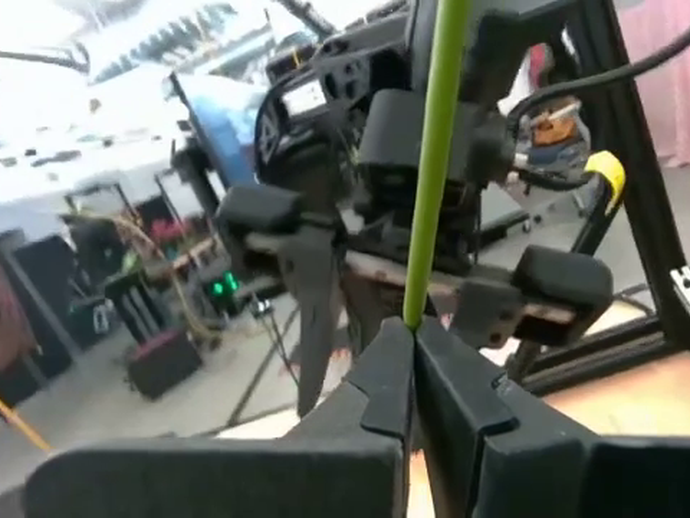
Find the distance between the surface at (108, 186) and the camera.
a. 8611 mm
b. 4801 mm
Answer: b.
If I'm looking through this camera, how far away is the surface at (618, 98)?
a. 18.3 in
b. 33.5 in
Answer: a.
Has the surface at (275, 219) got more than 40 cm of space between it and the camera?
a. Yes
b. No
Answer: b.
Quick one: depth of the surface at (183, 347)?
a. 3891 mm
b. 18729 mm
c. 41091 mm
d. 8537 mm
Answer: a.
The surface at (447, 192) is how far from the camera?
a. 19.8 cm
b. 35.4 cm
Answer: a.
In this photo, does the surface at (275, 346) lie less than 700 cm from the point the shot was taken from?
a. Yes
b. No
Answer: a.
